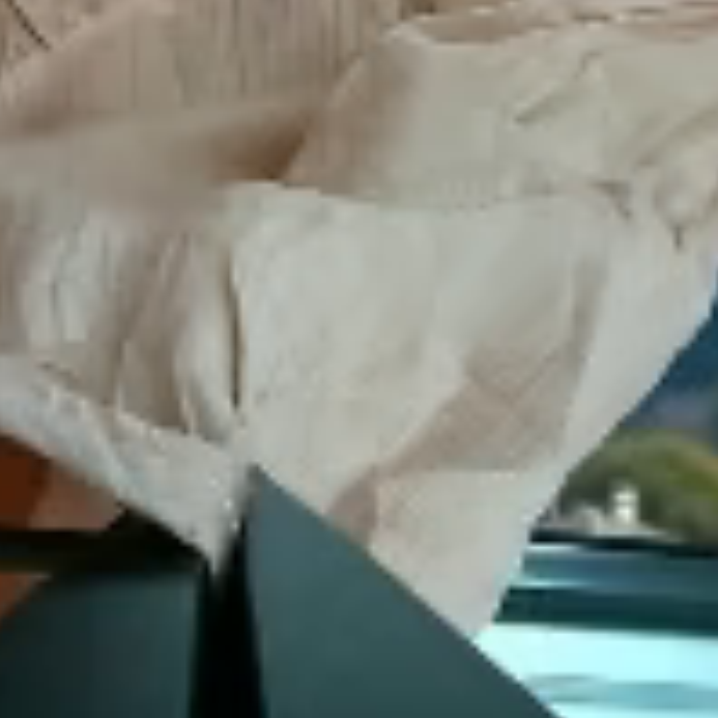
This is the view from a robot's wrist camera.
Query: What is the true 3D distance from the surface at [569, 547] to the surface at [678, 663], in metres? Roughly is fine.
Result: About 0.05 metres.
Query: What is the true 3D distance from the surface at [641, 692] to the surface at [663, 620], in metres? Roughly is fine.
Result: About 0.02 metres.
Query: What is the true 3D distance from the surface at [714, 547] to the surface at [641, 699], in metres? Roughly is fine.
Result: About 0.05 metres.
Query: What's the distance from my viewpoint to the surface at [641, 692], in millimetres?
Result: Approximately 496 millimetres.
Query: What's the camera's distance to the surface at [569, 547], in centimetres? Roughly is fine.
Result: The camera is 48 centimetres from the surface at [569, 547].
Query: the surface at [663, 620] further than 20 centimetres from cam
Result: yes
